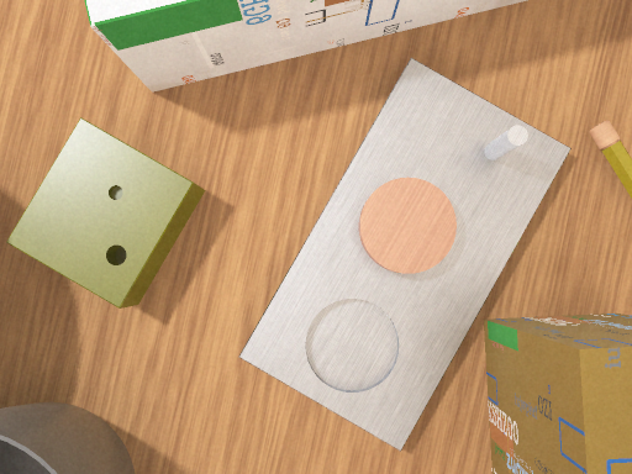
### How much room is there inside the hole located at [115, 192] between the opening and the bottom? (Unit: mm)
About 4mm.

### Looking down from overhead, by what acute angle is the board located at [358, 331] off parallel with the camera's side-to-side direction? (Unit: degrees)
About 60°.

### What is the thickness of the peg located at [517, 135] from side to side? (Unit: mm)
About 8mm.

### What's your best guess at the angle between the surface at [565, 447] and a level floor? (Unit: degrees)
About 90°.

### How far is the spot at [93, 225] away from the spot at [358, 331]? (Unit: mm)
About 124mm.

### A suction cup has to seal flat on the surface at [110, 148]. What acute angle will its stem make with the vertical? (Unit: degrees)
About 0°.

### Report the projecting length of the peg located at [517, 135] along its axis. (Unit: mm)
About 36mm.

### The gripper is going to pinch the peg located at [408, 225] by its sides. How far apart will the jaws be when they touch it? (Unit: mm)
About 41mm.

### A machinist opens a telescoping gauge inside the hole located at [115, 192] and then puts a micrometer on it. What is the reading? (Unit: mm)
About 6mm.

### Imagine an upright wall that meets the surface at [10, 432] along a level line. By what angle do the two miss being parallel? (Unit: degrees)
About 1°.

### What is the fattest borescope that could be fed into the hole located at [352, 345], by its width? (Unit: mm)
About 41mm.

